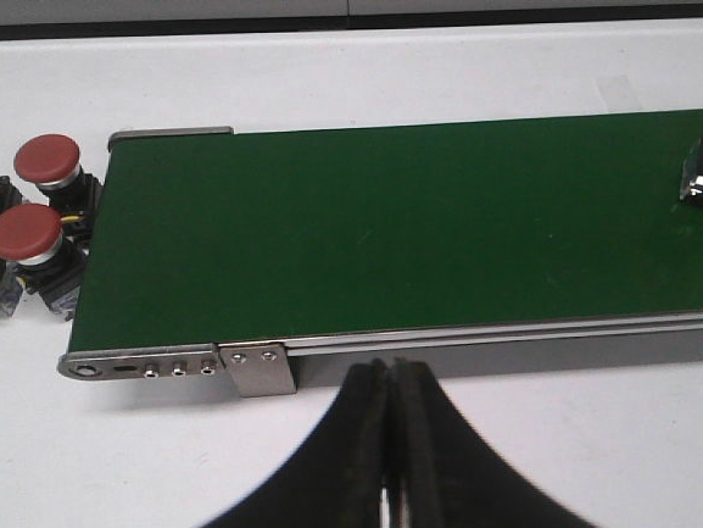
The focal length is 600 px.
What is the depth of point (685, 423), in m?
0.360
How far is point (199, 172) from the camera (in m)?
0.369
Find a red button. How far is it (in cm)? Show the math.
Position in the image: (49, 157)
Opposite edges: (15, 158), (78, 158)
Size in the image = 78 - 15 = 63 px
Real size ≈ 3.6 cm
Distance = focal length · real size / size in the image = 600 · 3.6 / 63 = 34.3 cm
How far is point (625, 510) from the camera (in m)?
0.334
